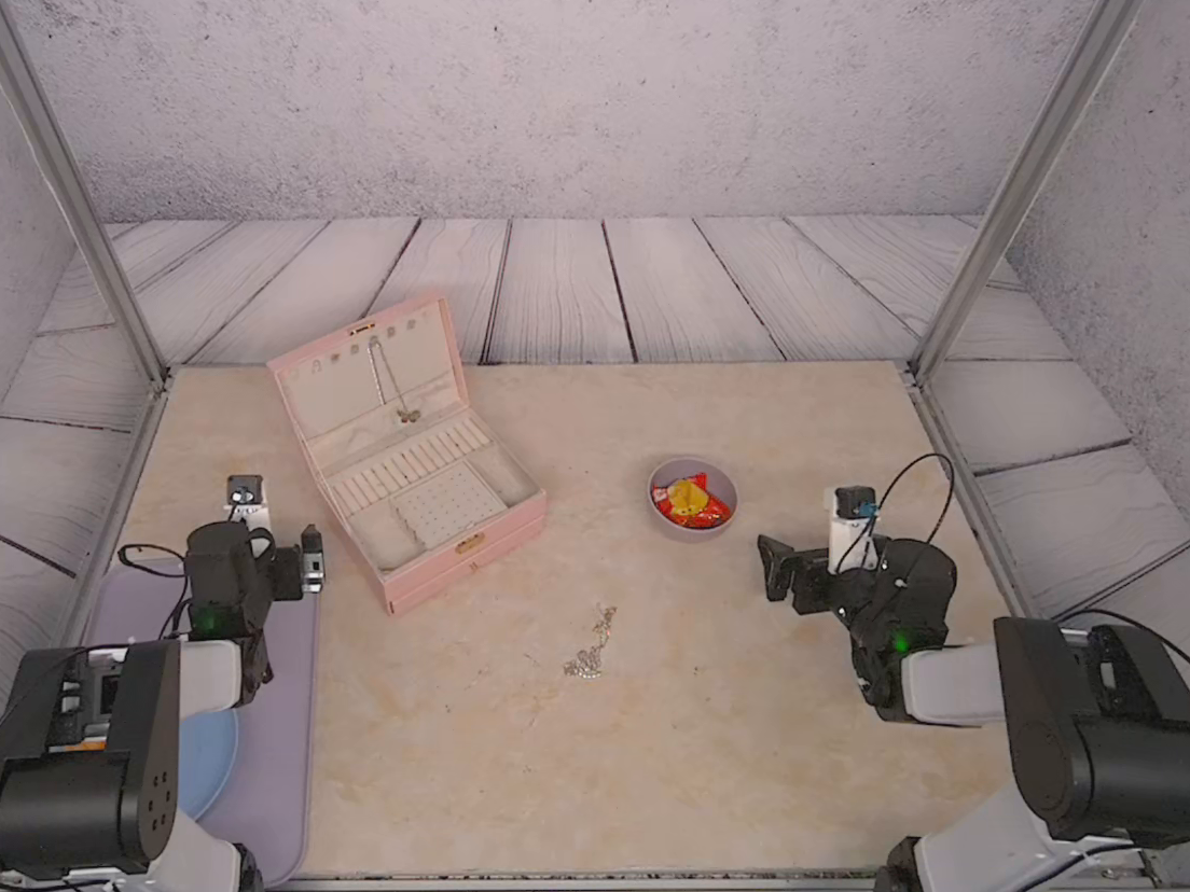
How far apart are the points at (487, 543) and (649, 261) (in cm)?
45.7
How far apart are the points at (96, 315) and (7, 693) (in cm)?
50.0
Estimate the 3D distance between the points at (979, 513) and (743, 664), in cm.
45.0
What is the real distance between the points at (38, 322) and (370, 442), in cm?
42.0
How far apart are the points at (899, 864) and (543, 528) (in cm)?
51.0
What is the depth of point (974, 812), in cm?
59.0
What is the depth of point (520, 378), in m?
1.23
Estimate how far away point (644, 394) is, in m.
1.21
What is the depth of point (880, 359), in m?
1.26
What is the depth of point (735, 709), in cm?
89.4
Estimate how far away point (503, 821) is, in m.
0.82
